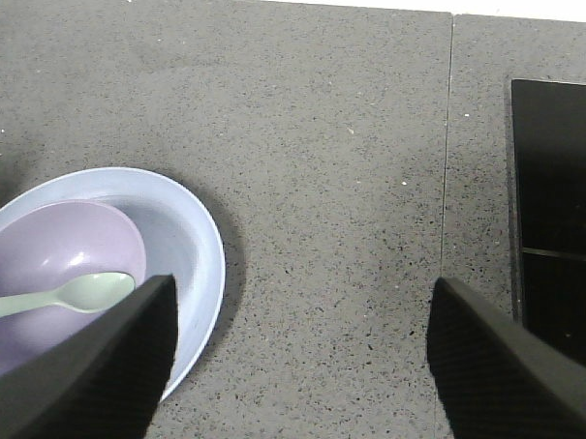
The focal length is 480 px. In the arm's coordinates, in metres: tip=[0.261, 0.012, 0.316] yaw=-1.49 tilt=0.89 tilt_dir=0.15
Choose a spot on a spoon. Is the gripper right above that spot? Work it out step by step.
Spoon: at (92, 293)
Where the gripper would land: (328, 413)
Offset right in the picture ≈ -0.183 m
Offset up in the picture ≈ 0.085 m
Picture right, in the arm's axes = (cos(yaw), sin(yaw)) = (cos(-1.49), sin(-1.49)) = (0.081, -0.997)
Picture up, in the arm's axes = (-sin(yaw), cos(yaw)) = (0.997, 0.081)
Move = offset right × picture right + offset up × picture up = -0.183 × (0.081, -0.997) + 0.085 × (0.997, 0.081) = (0.070, 0.189) m
New position = tip + move = (0.261, 0.012) + (0.070, 0.189) = (0.331, 0.201) m
Length of the move = √(0.070² + 0.189²) = 0.202 m
Lined up (within 0.02 m)? 0.202 ≥ 0.02, so no
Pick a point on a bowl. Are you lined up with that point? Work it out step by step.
Bowl: at (60, 241)
Where the gripper would land: (328, 413)
Offset right in the picture ≈ -0.222 m
Offset up in the picture ≈ 0.131 m
Picture right, in the arm's axes = (cos(yaw), sin(yaw)) = (cos(-1.49), sin(-1.49)) = (0.081, -0.997)
Picture up, in the arm's axes = (-sin(yaw), cos(yaw)) = (0.997, 0.081)
Move = offset right × picture right + offset up × picture up = -0.222 × (0.081, -0.997) + 0.131 × (0.997, 0.081) = (0.113, 0.232) m
New position = tip + move = (0.261, 0.012) + (0.113, 0.232) = (0.374, 0.244) m
Length of the move = √(0.113² + 0.232²) = 0.258 m
Lined up (within 0.02 m)? 0.258 ≥ 0.02, so no
